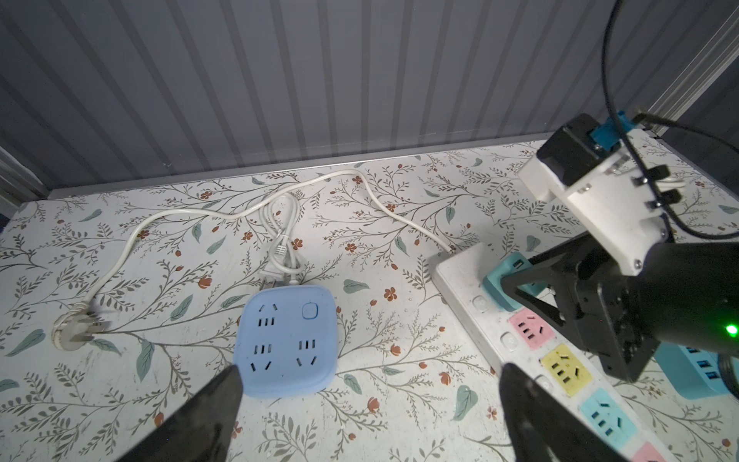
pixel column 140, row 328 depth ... 11.4 in
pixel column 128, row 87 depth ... 13.8 in
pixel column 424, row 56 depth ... 15.6 in
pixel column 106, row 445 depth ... 9.1 in
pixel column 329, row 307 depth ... 10.9 in
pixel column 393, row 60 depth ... 15.4 in
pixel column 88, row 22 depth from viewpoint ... 11.6 in
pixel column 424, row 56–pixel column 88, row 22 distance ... 16.4 in
